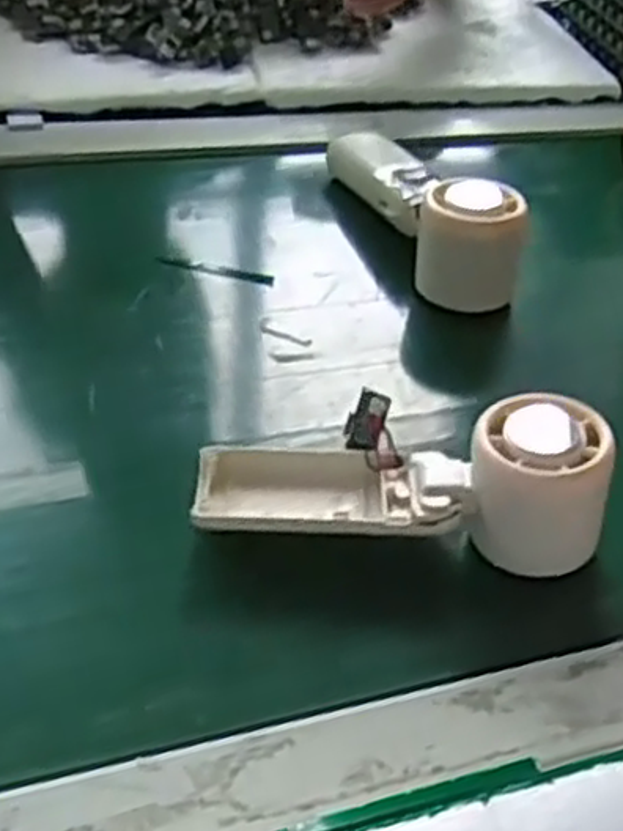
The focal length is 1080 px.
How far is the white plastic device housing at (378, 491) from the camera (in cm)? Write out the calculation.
Endpoints: (199, 453), (605, 515)
Actual span ≈ 16.7 cm
Apparent span = √((605 − 199)² + (515 − 453)²) = 411 px
Depth = focal length × actual span ÷ apparent span = 1080 × 16.7 ÷ 411 = 43.9 cm
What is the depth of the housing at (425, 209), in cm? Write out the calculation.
Endpoints: (327, 165), (525, 243)
Actual span ≈ 12.1 cm
Apparent span = √((525 − 327)² + (243 − 165)²) = 213 px
Depth = focal length × actual span ÷ apparent span = 1080 × 12.1 ÷ 213 = 61.4 cm
